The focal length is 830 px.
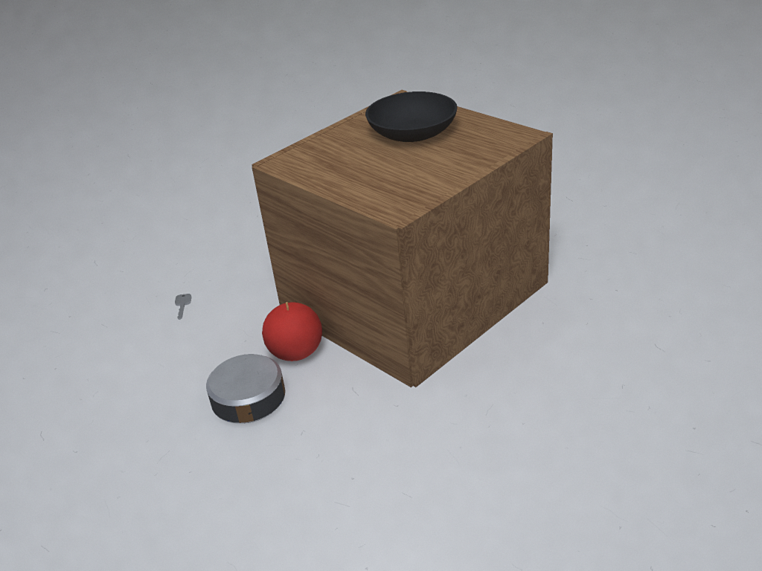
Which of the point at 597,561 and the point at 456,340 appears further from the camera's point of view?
the point at 456,340

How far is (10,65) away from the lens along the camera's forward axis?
1979 millimetres

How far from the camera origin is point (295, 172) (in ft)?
3.077

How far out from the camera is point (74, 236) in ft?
4.231

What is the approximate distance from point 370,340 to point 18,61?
147.7 centimetres

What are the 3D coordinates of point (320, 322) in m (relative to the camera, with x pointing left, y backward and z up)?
(0.072, -0.989, -0.044)

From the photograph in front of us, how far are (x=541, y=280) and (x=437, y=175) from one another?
246mm

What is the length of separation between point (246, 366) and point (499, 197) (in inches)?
13.48

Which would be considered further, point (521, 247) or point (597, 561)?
point (521, 247)

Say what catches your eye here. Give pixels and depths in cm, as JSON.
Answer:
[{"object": "can", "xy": [245, 388], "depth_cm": 91.3}, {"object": "bowl", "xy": [411, 115], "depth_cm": 101.7}]

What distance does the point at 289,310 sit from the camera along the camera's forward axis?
97.1cm

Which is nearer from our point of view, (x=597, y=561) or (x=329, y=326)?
(x=597, y=561)

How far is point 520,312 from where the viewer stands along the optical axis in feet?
3.394

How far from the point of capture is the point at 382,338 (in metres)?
0.935

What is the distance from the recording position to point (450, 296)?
0.925 meters

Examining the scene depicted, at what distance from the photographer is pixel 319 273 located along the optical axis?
3.163ft

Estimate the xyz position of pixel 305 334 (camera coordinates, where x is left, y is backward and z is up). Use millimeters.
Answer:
(87, -961, -57)

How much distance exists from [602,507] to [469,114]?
0.492m
